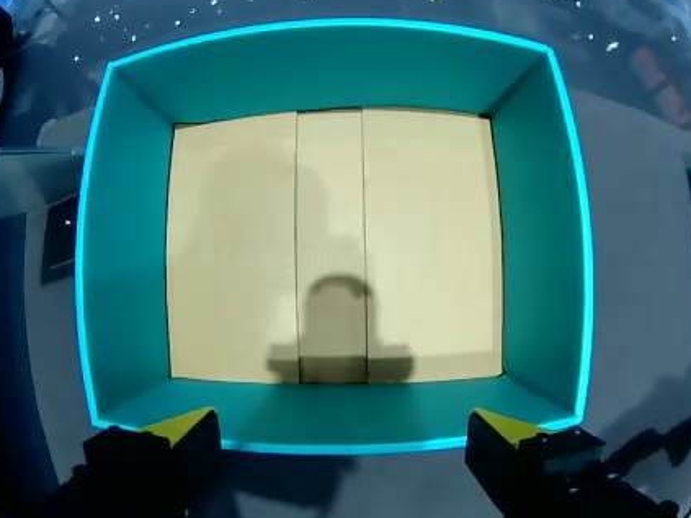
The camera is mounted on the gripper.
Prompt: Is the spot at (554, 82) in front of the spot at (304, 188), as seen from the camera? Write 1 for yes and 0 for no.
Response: 1

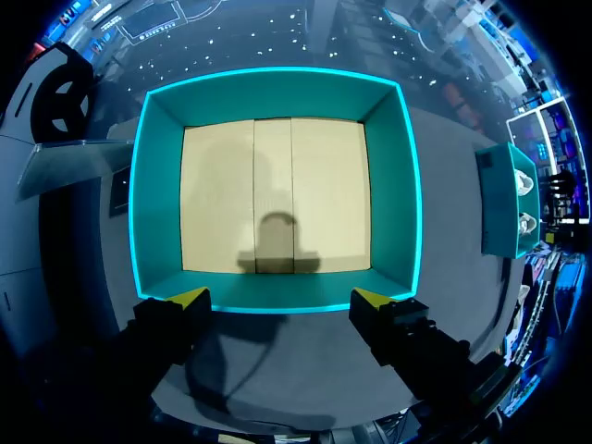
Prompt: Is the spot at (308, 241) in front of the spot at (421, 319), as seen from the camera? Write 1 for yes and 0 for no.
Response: 0

